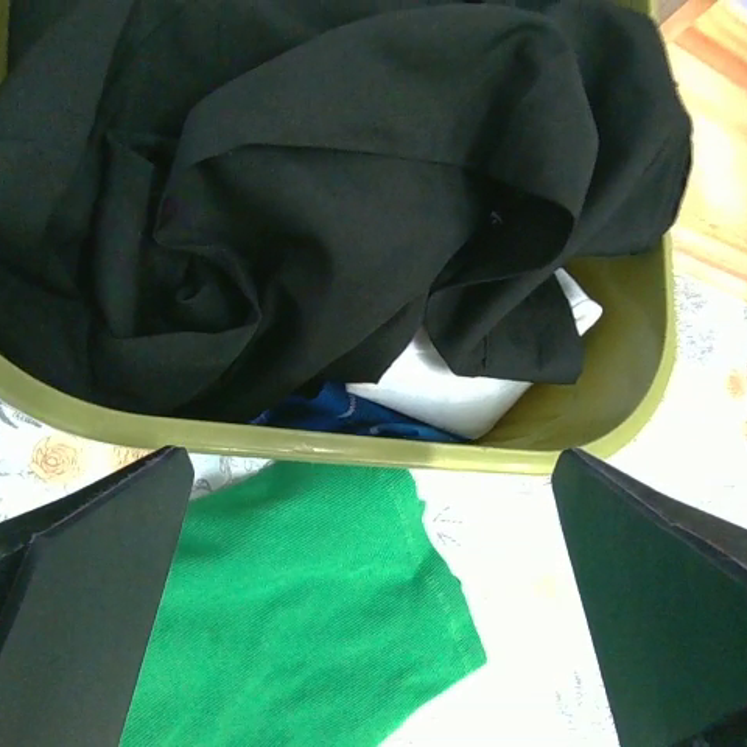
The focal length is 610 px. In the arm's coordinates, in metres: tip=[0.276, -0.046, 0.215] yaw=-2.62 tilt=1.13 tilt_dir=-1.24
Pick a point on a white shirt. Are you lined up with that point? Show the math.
White shirt: pixel (452, 389)
Going straight down, the gripper lands at: (321, 469)
Gap right in the image ≈ 0.068 m
Gap up in the image ≈ 0.037 m
Image right, in the arm's axes = (cos(yaw), sin(yaw)) = (cos(-2.62), sin(-2.62)) = (-0.867, -0.498)
Image up, in the arm's axes = (-sin(yaw), cos(yaw)) = (0.498, -0.867)
Move = gap right × image right + gap up × image up = 0.068 × (-0.867, -0.498) + 0.037 × (0.498, -0.867) = (-0.041, -0.066) m
Target = tip + move = (0.276, -0.046) + (-0.041, -0.066) = (0.235, -0.112) m
Distance to move = √((-0.041)² + (-0.066)²) = 0.078 m
Lined up (within 0.02 m)? 0.078 ≥ 0.02, so no
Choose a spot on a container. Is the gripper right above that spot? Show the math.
Container: pixel (350, 445)
Going straight down, the gripper lands at: (321, 469)
Gap right in the image ≈ 0.008 m
Gap up in the image ≈ 0.007 m
Image right, in the arm's axes = (cos(yaw), sin(yaw)) = (cos(-2.62), sin(-2.62)) = (-0.867, -0.498)
Image up, in the arm's axes = (-sin(yaw), cos(yaw)) = (0.498, -0.867)
Move = gap right × image right + gap up × image up = 0.008 × (-0.867, -0.498) + 0.007 × (0.498, -0.867) = (-0.003, -0.010) m
Target = tip + move = (0.276, -0.046) + (-0.003, -0.010) = (0.273, -0.056) m
Distance to move = √((-0.003)² + (-0.010)²) = 0.010 m
Lined up (within 0.02 m)? 0.010 < 0.02, so yes
